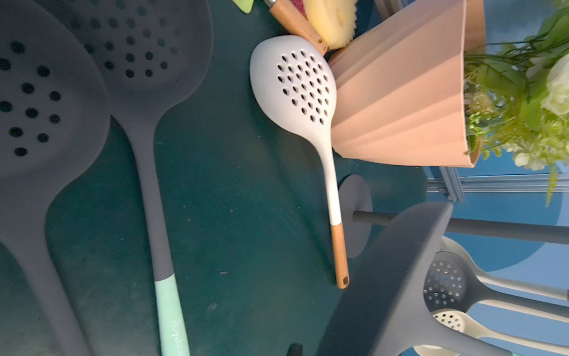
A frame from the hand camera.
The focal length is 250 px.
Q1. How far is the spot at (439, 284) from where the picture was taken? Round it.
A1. 0.39 metres.

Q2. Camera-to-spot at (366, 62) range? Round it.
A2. Approximately 0.30 metres.

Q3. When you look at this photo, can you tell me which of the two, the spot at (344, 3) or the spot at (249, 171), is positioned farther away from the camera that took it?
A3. The spot at (344, 3) is the more distant one.

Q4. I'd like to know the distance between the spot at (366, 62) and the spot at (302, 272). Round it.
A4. About 0.26 metres.

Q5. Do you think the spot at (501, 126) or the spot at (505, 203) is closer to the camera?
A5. It's the spot at (501, 126).

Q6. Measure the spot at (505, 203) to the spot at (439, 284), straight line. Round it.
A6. Estimated: 0.44 metres.

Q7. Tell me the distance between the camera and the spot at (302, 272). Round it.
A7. 0.33 metres from the camera.

